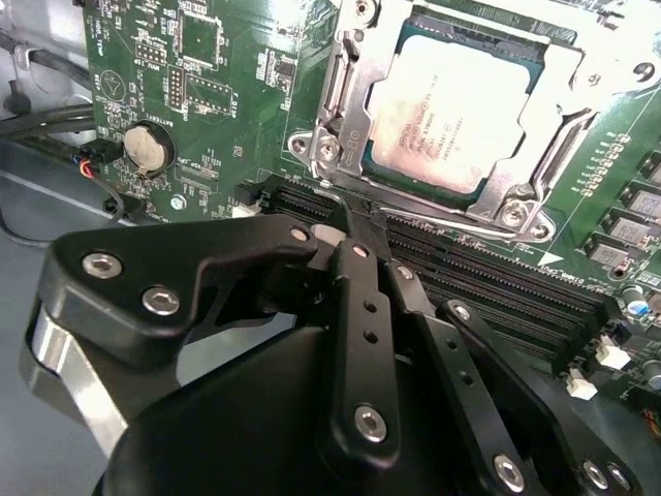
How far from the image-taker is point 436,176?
0.140 meters

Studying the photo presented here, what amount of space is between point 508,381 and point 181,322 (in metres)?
0.077

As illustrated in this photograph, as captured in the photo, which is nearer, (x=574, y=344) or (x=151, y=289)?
(x=151, y=289)

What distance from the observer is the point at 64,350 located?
6.9 cm

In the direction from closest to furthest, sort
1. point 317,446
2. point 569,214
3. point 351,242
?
1. point 317,446
2. point 351,242
3. point 569,214

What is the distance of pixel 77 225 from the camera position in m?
0.191

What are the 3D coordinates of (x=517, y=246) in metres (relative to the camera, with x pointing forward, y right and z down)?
(0.152, 0.071, 0.000)

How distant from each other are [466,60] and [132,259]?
10.5 centimetres

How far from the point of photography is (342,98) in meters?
0.138

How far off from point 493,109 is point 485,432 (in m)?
0.094

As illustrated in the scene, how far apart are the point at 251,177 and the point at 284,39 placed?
0.183ft

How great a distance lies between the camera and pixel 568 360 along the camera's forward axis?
0.160 m

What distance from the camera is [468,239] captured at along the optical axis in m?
0.157

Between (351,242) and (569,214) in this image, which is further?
(569,214)

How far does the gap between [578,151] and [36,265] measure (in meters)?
0.207

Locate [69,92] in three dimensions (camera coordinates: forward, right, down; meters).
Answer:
(0.198, -0.126, -0.075)

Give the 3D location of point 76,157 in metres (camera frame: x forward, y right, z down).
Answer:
(0.173, -0.107, -0.038)

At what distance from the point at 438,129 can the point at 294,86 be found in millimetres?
53

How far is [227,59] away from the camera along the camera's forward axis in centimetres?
14.9

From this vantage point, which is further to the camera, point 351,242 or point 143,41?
point 143,41

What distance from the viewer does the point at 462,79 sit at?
122 millimetres

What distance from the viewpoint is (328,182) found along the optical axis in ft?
0.518

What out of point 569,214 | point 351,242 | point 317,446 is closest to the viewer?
point 317,446
